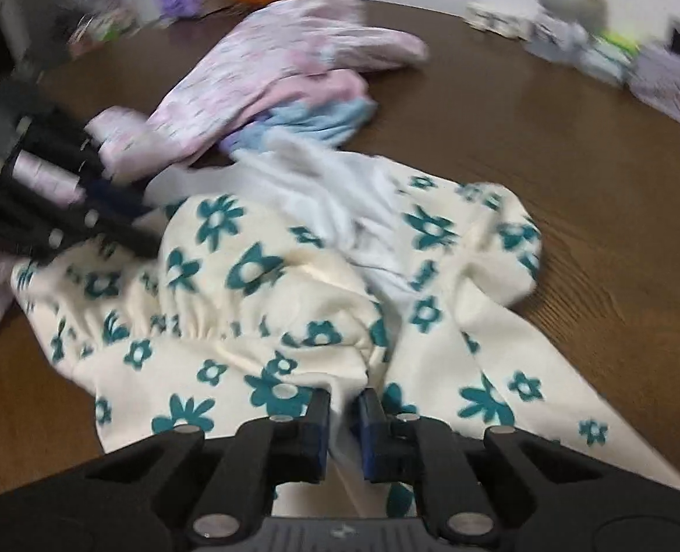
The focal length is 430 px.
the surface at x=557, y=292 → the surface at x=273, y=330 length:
15.3 cm.
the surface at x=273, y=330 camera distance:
16.6 cm.
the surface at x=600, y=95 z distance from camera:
35.9 cm.
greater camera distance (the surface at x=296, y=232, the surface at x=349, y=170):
The surface at x=349, y=170.
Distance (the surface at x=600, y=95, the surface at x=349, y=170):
30.9 cm.
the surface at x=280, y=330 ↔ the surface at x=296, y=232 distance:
5.4 cm.
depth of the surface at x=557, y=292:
21.8 cm.
